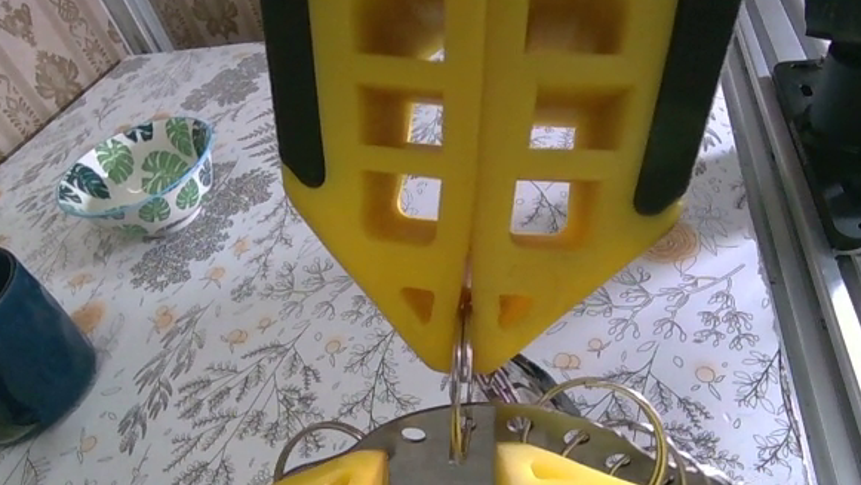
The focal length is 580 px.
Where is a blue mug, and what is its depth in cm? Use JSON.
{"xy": [21, 358], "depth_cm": 30.9}
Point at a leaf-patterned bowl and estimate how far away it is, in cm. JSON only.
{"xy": [144, 181], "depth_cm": 48.6}
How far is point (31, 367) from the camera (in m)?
0.316
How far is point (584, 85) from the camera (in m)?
0.064
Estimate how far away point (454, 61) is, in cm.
6.4
